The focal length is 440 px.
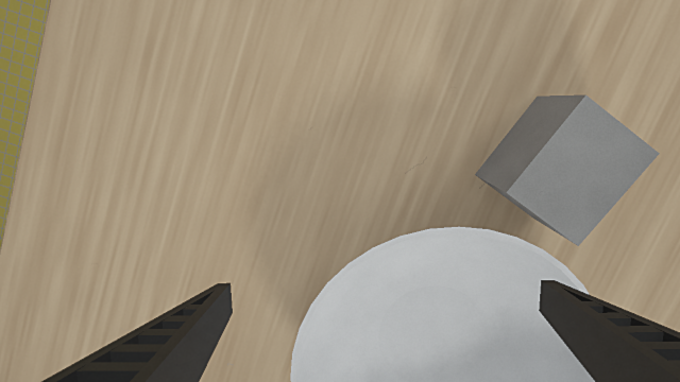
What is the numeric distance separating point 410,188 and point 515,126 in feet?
0.225

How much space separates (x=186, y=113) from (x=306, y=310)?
0.140 meters

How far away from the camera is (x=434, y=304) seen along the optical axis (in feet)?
0.892

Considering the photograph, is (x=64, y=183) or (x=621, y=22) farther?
(x=64, y=183)

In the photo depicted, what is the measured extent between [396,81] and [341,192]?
72 millimetres

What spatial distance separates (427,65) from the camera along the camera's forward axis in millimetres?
247

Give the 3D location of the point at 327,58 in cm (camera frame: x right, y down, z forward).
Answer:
(-0.7, -7.4, 24.7)

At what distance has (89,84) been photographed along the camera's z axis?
0.251 meters

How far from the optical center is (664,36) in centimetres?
24.3

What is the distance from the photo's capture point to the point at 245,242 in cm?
26.9

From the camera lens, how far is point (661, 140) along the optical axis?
25.4cm

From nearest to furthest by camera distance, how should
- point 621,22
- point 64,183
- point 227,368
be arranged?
point 621,22 < point 64,183 < point 227,368

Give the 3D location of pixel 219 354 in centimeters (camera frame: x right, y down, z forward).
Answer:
(-7.8, 10.6, 28.5)

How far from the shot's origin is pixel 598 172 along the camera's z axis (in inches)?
8.13

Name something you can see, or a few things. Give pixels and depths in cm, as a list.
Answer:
- bowl (438,314): 27.3 cm
- block (566,163): 20.6 cm

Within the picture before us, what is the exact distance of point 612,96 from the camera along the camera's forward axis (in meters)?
0.250

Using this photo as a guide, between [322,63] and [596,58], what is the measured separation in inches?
6.03

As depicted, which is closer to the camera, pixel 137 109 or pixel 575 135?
pixel 575 135
